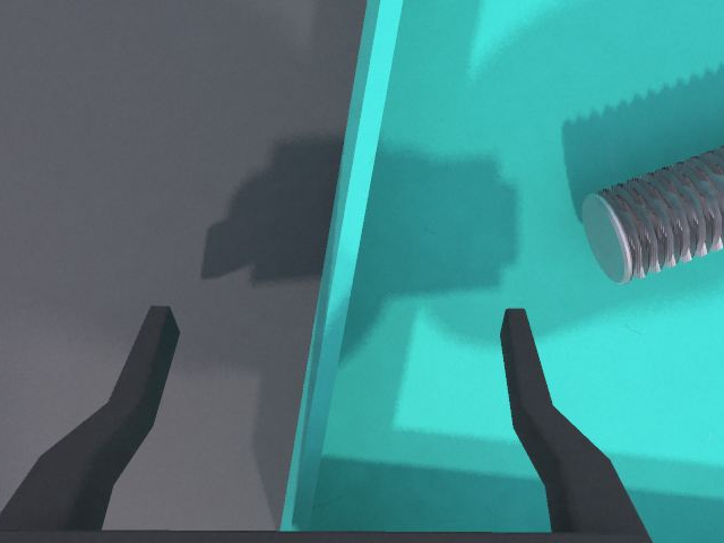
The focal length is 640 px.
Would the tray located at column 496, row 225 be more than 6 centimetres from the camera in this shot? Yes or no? yes
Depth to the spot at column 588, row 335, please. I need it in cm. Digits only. 14.9
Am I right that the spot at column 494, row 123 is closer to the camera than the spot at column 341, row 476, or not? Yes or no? yes
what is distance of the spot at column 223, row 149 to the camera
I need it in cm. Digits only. 13.5
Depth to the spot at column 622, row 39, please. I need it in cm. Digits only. 13.0
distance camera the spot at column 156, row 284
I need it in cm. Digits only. 14.3
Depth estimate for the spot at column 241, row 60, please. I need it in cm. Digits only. 13.0
